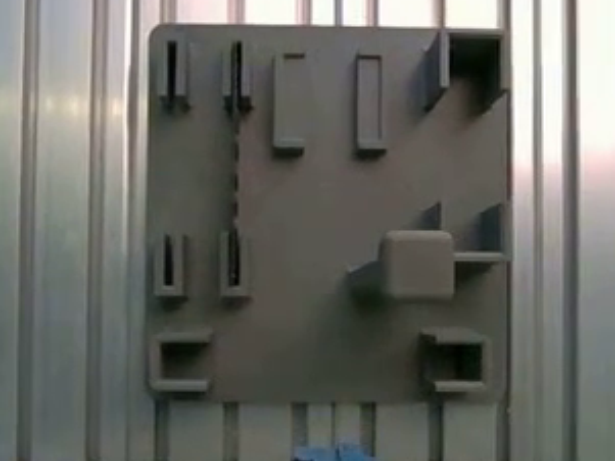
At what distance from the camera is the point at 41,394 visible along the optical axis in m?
0.46

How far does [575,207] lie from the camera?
18.94 inches

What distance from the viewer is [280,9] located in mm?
486

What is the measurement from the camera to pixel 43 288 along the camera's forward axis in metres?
0.46

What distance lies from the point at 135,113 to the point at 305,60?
0.10 m

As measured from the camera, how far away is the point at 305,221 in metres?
0.47

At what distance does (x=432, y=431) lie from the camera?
46.3 cm

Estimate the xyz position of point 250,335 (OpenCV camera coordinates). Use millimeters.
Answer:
(-33, 60, 458)

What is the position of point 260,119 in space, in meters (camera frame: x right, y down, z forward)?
(-0.027, -0.063, 0.469)

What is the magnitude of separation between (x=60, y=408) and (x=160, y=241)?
0.376 ft

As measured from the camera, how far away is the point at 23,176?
46.9 cm

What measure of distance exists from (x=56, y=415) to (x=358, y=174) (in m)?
0.22

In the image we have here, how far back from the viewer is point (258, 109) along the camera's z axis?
0.47 m

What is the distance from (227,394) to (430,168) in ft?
0.57

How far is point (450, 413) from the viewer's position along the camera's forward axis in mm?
463

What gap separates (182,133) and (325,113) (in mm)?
83

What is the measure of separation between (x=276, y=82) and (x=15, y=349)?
21.3 centimetres

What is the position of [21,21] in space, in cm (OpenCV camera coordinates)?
(-16.6, -12.1, 47.9)
